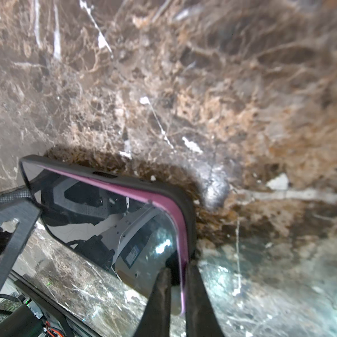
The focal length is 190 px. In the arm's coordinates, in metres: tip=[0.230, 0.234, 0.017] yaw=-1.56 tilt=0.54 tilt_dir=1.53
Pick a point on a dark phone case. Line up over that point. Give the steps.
Dark phone case: pixel (190, 222)
Spot straight below the gripper: (177, 274)
Error right in the image ≈ 0.003 m
Error up in the image ≈ 0.027 m
Image right, in the arm's axes = (cos(yaw), sin(yaw)) = (cos(-1.56), sin(-1.56)) = (0.011, -1.000)
Image up, in the arm's axes = (-sin(yaw), cos(yaw)) = (1.000, 0.011)
Move = error right * image right + error up * image up = 0.003 * (0.011, -1.000) + 0.027 * (1.000, 0.011) = (0.027, -0.003) m
New position = tip + move = (0.230, 0.234) + (0.027, -0.003) = (0.257, 0.231) m
Distance to move = sqrt(0.027^2 + (-0.003)^2) = 0.027 m
Lined up to begin with (within 0.02 m)? 0.027 >= 0.02, so no
